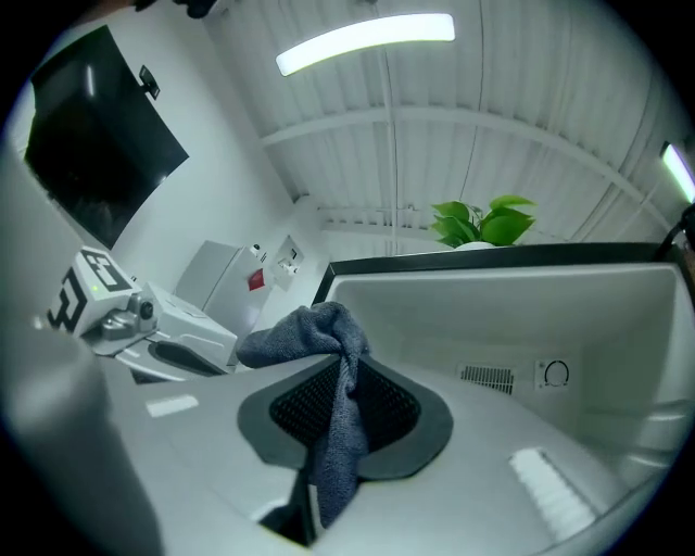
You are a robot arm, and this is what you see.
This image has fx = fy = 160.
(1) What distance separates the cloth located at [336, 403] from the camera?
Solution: The depth is 0.09 m.
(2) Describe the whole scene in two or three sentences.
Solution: A wide-angle view looks up from a gripper in a white room with a ridged ceiling and bright strip lights. A cloth is draped over the dark, mesh-lined part of the gripper, and a large pale bin-like or fridge-like interior with a dark rim is on the right. A leafy plant shows above that rim, and a big dark screen is mounted on the wall to the left.
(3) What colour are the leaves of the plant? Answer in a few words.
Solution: Bright green
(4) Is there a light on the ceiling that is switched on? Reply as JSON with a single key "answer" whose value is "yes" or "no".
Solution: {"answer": "yes"}
